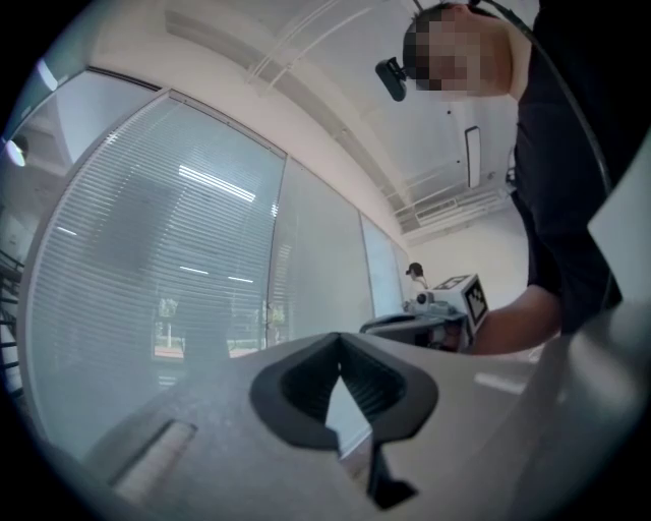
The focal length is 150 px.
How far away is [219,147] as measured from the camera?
0.633m

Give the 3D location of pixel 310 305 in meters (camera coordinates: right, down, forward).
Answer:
(-0.109, 0.276, 0.861)

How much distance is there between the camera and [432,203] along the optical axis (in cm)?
261.2

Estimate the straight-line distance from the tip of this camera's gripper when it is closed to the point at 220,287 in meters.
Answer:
0.644

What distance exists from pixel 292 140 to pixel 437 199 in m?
2.838

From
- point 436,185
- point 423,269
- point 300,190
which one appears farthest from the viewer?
point 423,269

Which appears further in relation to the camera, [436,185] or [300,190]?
[436,185]

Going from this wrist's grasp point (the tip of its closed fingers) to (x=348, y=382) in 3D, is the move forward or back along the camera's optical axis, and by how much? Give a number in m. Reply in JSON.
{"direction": "back", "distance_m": 0.022}

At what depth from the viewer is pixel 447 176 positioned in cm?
206.1

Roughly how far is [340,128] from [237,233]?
1882mm

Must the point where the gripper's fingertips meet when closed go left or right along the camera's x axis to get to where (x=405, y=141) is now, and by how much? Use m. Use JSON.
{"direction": "right", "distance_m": 1.028}

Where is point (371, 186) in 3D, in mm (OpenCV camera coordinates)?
(668, -1135, 2262)

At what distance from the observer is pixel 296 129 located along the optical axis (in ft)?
3.909

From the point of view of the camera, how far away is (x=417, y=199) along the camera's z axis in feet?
8.757

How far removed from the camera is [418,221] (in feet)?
8.824

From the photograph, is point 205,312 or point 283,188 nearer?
point 205,312

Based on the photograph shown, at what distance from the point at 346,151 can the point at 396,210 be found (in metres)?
1.636

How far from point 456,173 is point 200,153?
3.252 m

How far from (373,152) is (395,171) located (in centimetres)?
51.5

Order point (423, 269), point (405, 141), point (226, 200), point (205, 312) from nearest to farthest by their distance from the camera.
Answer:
point (205, 312) → point (226, 200) → point (405, 141) → point (423, 269)

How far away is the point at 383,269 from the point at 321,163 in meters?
1.340

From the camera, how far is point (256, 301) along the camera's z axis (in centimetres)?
65.4

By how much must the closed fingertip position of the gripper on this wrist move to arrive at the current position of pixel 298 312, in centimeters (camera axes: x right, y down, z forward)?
(-17.4, 24.1, 67.8)

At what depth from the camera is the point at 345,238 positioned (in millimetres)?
1302

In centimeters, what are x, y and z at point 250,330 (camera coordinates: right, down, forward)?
(-34.7, 31.8, 59.7)

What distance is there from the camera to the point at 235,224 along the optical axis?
65.9cm

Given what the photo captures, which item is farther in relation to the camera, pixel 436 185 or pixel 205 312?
pixel 436 185
